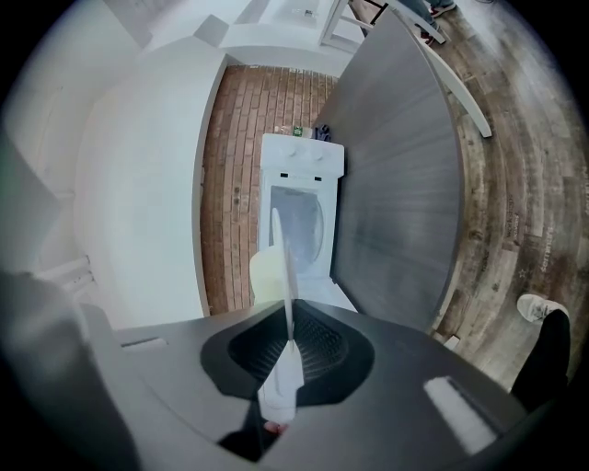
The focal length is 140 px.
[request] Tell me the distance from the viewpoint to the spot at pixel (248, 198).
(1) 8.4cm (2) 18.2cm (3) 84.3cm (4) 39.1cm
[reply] 3
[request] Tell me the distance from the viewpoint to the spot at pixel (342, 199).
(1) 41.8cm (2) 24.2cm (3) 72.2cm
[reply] 1
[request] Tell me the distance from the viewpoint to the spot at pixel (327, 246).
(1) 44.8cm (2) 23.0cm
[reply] 1
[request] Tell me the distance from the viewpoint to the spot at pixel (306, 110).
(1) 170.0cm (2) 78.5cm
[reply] 2
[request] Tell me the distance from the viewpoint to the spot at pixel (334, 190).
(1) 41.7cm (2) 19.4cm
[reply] 1
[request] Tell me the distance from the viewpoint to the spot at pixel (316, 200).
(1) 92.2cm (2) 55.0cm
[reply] 2
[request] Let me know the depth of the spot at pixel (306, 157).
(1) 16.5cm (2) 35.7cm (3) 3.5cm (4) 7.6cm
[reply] 2
